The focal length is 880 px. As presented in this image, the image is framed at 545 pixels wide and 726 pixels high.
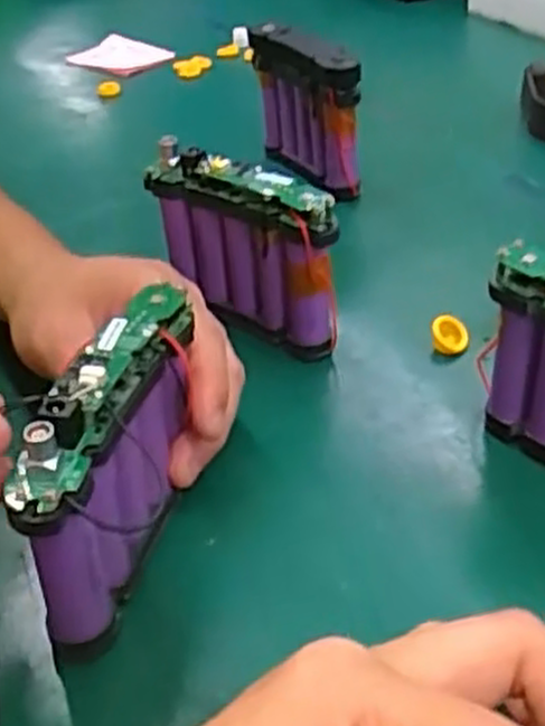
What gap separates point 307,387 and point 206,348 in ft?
0.33

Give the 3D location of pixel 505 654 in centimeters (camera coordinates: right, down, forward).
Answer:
(5.1, 6.4, 19.6)

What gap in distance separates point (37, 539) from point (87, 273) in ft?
0.54

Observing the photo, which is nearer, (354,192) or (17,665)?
(17,665)

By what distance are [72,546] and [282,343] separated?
0.681 ft

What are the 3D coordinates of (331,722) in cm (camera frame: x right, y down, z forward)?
(1.1, 6.8, 17.3)

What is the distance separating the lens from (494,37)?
0.91 metres

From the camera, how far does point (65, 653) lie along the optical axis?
320 millimetres

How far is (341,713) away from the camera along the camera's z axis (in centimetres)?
17.4

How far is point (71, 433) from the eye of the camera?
29.2cm

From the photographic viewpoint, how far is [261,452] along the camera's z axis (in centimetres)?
41.6

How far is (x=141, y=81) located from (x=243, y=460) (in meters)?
0.54

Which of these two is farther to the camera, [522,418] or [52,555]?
[522,418]

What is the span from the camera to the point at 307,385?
45.3 cm

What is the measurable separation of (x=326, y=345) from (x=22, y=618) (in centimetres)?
19.2

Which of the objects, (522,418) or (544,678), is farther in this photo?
(522,418)

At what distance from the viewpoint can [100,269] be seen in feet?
1.35

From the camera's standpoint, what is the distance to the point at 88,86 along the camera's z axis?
2.767ft

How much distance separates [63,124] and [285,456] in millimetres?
532

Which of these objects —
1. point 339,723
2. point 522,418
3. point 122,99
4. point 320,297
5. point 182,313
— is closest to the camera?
point 339,723

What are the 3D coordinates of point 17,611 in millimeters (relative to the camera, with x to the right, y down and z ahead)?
(-104, 101, 373)

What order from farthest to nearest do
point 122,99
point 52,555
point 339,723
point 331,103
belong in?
point 122,99 > point 331,103 > point 52,555 > point 339,723

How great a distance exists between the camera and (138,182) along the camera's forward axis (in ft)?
2.70
